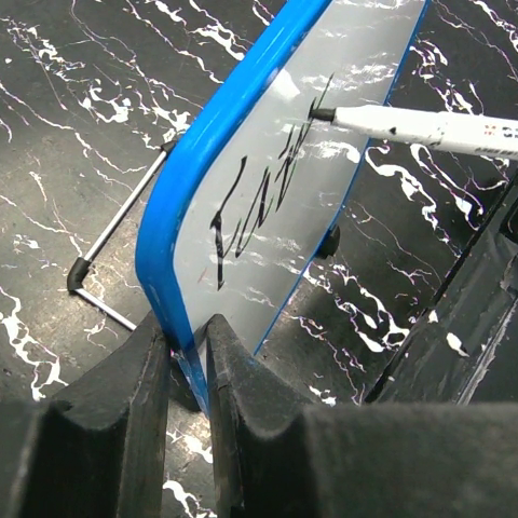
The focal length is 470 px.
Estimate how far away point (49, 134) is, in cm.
38.2
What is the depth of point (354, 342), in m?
0.398
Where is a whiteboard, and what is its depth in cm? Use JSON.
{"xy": [258, 173], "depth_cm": 11.0}
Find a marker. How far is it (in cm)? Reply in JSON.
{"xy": [480, 135], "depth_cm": 12.6}
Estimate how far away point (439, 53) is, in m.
0.496
